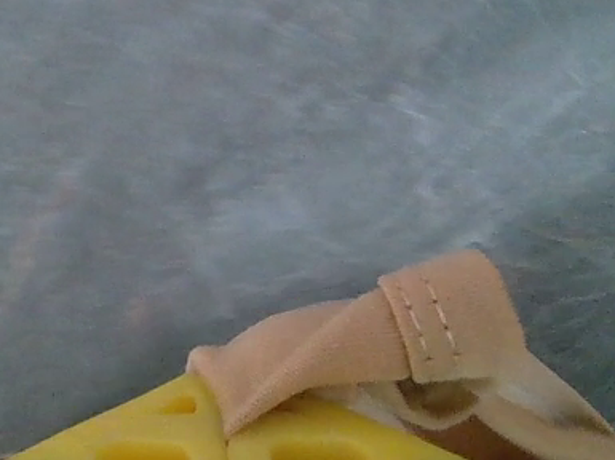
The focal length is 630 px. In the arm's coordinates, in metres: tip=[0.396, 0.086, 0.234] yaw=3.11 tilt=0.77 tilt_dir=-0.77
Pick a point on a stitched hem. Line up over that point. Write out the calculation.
Stitched hem: pixel (440, 325)
Where the gripper would land: (521, 262)
Gap right in the picture ~ 0.031 m (measured parallel to the ground, though from here the point appears left of the landing spot)
Gap up in the picture ~ 0.015 m (measured parallel to the ground, though from here the point appears below the landing spot)
Picture right, in the arm's axes = (cos(yaw), sin(yaw)) = (cos(3.11), sin(3.11)) = (-1.000, 0.032)
Picture up, in the arm's axes = (-sin(yaw), cos(yaw)) = (-0.032, -1.000)
Move = gap right * picture right + gap up * picture up = 0.031 * (-1.000, 0.032) + 0.015 * (-0.032, -1.000) = (-0.031, -0.014) m
Target = tip + move = (0.396, 0.086) + (-0.031, -0.014) = (0.365, 0.072) m
Distance to move = sqrt((-0.031)**2 + (-0.014)**2) = 0.034 m
Lined up already (within 0.02 m)? 0.034 >= 0.02, so no
